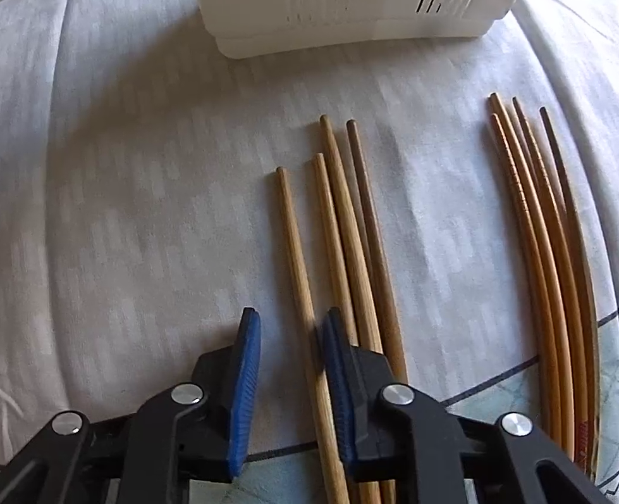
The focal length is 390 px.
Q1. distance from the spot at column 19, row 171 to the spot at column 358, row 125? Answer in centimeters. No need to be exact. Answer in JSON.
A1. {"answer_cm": 15}

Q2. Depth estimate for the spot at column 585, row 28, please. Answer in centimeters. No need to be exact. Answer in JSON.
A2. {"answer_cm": 17}

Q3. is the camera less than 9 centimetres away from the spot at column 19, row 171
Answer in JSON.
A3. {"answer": false}

